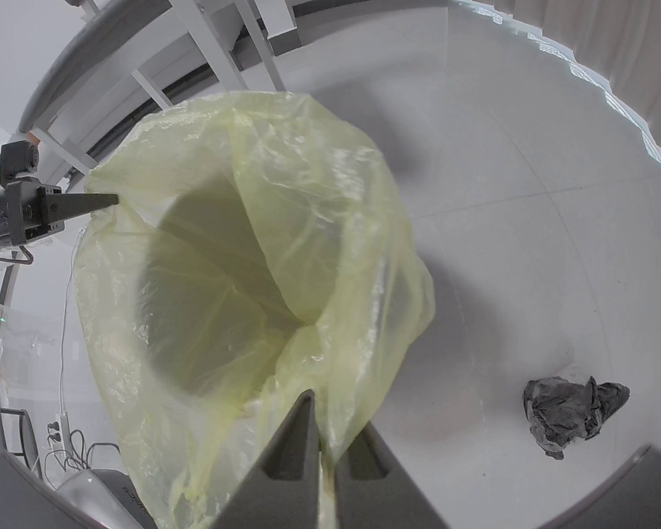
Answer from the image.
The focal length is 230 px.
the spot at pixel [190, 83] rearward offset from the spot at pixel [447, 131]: 0.521 meters
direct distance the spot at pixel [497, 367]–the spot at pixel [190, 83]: 1.707 meters
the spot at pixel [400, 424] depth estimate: 0.291 meters
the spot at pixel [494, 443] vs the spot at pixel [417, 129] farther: the spot at pixel [417, 129]
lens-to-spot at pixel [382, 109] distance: 0.531 meters
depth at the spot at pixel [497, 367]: 0.286 meters
